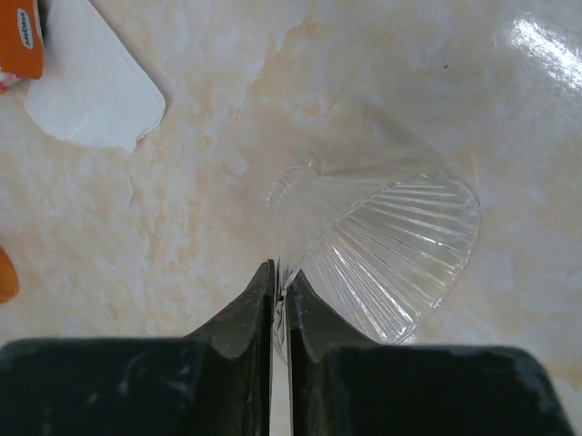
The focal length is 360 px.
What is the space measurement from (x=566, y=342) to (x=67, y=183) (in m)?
0.364

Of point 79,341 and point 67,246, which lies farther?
point 67,246

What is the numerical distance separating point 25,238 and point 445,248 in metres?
0.403

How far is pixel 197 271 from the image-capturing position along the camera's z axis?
0.880 ft

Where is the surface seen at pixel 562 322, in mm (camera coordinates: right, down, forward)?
(130, 48, 168)

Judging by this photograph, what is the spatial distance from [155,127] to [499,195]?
0.208 meters

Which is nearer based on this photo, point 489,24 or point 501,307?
point 489,24

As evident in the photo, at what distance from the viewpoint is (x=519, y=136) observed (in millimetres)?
151

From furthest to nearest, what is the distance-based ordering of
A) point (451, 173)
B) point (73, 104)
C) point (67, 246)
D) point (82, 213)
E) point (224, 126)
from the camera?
point (67, 246) → point (82, 213) → point (73, 104) → point (224, 126) → point (451, 173)

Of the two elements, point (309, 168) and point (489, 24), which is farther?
point (309, 168)

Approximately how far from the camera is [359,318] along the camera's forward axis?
0.701ft

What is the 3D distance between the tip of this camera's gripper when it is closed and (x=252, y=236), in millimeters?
88

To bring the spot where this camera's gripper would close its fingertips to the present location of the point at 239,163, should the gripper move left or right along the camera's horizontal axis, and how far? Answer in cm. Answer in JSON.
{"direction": "left", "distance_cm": 2.8}

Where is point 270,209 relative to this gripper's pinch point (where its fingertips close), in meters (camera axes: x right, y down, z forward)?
(-0.009, -0.027, 0.071)

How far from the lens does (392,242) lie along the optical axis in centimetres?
18.9

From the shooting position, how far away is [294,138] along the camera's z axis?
19.7 centimetres

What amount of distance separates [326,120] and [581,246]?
13.0 centimetres

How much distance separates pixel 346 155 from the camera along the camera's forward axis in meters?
0.188

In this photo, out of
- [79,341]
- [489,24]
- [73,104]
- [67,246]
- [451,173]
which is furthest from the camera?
[67,246]

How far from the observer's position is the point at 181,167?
241 millimetres

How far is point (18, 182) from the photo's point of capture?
0.338m

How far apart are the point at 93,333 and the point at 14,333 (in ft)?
0.614

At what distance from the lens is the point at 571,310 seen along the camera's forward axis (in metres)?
0.165

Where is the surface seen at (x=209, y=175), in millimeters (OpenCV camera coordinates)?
(-53, -29, 232)

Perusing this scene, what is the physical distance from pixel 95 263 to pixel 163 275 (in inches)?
3.36

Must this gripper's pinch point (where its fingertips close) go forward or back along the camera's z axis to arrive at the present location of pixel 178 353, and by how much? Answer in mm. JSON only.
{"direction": "back", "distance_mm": 116}

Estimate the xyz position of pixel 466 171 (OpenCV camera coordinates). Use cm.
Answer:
(8.2, -2.3, 16.5)
